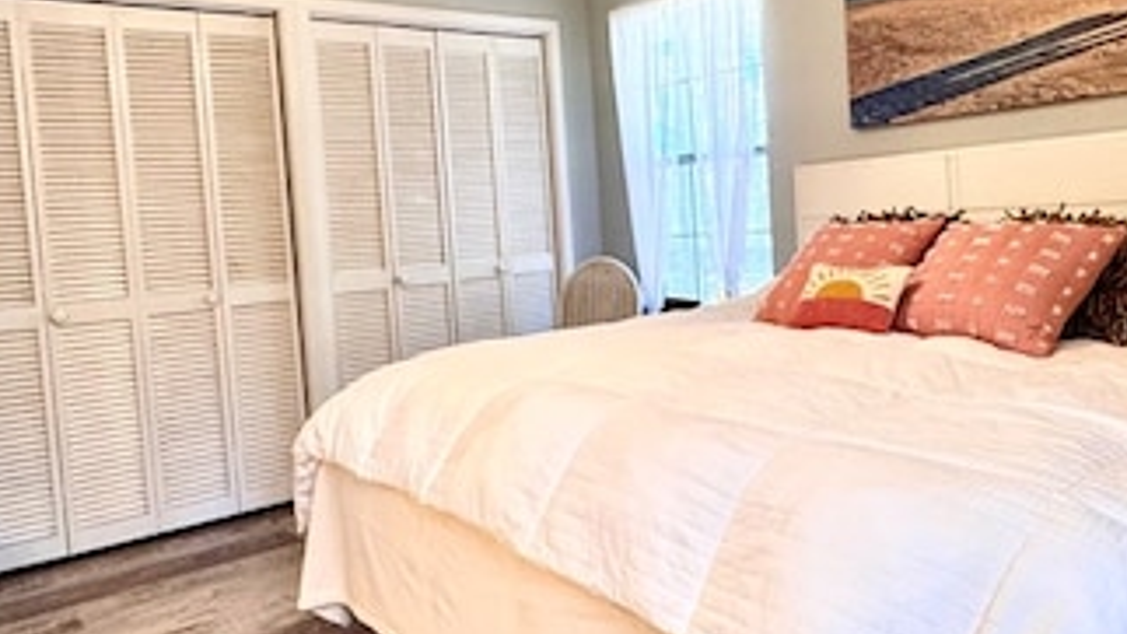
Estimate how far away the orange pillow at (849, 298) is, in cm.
236.5
